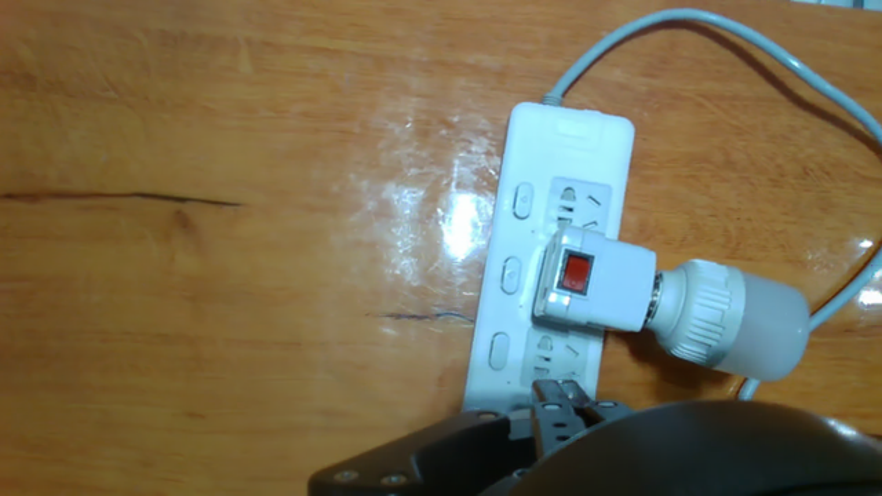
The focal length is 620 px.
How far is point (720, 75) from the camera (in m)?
0.382
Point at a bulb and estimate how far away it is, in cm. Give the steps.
Location: (726, 318)
Edges: (652, 298), (806, 340)
Span in the image = √((806 − 652)² + (340 − 298)²) = 160 px
True span ≈ 6.8 cm
Distance = focal length × true span ÷ span in the image = 620 × 6.8 ÷ 160 = 26.4 cm
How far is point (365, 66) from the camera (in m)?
0.387
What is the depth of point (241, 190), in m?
0.383
